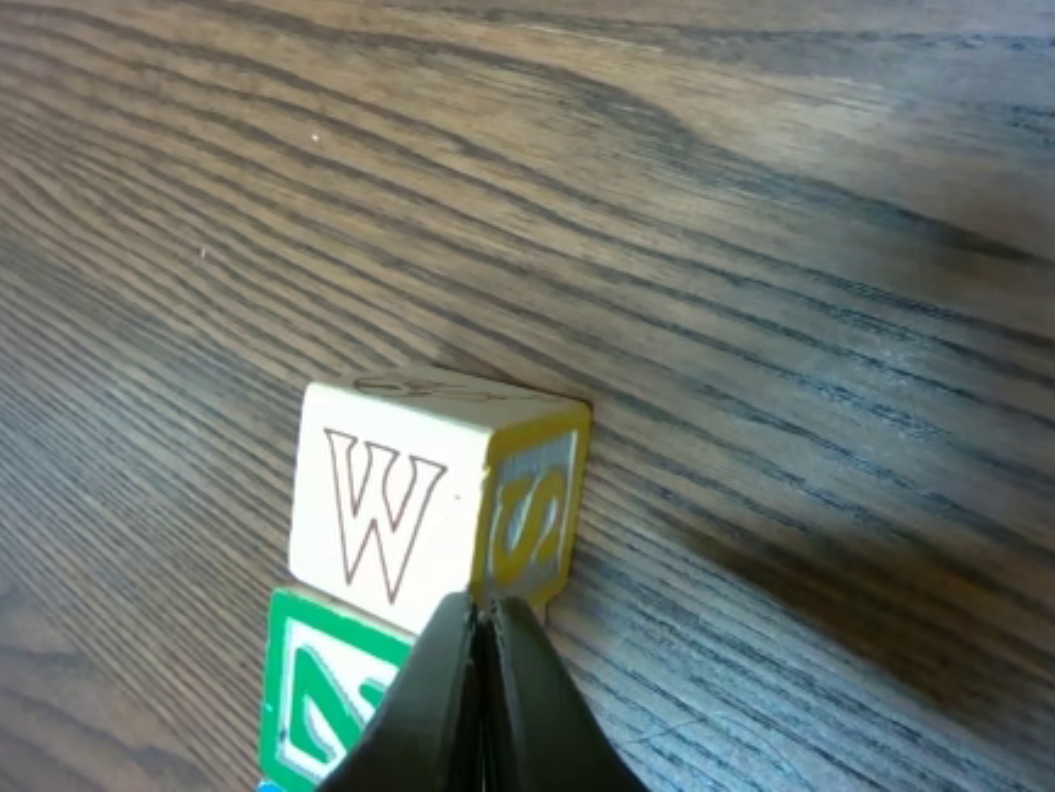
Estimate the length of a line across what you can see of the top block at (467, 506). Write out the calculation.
Real size ~ 4.1 cm
Opposite edges: (294, 481), (574, 523)
Size in the image = sqrt((574 - 294)**2 + (523 - 481)**2) = 283 px
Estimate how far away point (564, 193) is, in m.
0.119
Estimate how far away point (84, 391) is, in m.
0.191
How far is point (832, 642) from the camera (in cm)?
10.1
